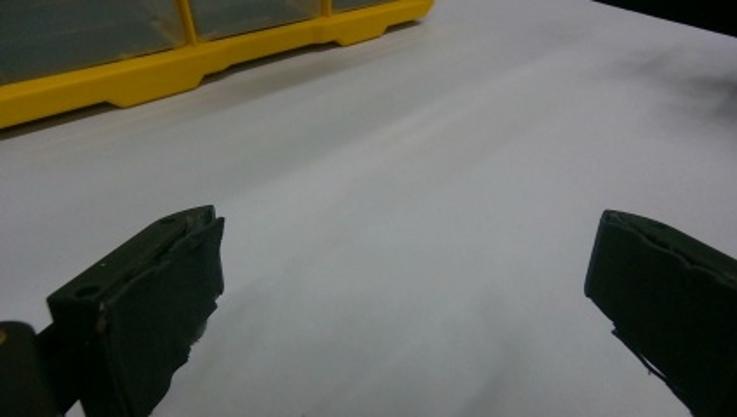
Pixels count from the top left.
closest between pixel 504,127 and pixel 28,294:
pixel 28,294
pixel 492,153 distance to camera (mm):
239
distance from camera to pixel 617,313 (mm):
80
